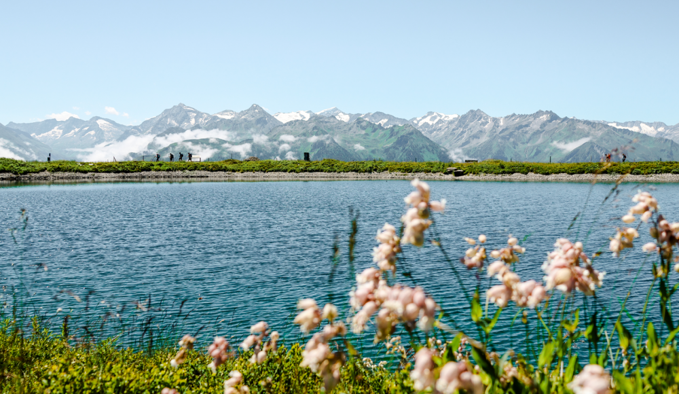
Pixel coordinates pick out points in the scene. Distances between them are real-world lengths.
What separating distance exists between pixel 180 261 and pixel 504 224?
31880 millimetres

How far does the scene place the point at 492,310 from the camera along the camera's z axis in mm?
14969

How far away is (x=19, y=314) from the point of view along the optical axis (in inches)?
638

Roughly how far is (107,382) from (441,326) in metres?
6.07

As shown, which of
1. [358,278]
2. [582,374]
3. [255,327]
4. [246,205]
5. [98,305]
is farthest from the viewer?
[246,205]

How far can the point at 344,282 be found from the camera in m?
21.8

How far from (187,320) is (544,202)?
6392cm

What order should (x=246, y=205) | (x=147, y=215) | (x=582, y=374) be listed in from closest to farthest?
(x=582, y=374)
(x=147, y=215)
(x=246, y=205)

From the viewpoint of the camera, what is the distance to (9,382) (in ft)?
25.8

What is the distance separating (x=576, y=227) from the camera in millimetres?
38594

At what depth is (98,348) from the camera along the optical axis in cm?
1122

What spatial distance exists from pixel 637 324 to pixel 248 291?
15.5 m

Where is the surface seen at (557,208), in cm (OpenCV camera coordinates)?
(2934, 160, 5947)

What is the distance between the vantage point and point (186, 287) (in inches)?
824

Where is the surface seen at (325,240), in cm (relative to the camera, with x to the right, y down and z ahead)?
(-110, 339, 3472)

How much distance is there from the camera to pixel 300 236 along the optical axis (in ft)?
120

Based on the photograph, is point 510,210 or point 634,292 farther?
point 510,210

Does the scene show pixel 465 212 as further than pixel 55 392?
Yes

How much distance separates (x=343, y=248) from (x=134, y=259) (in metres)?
13.4

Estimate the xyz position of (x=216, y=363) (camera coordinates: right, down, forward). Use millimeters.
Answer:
(-1793, 2439, 6453)

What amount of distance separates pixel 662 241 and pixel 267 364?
7.30 metres

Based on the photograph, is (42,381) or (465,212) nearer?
(42,381)

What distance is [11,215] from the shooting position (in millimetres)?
49094
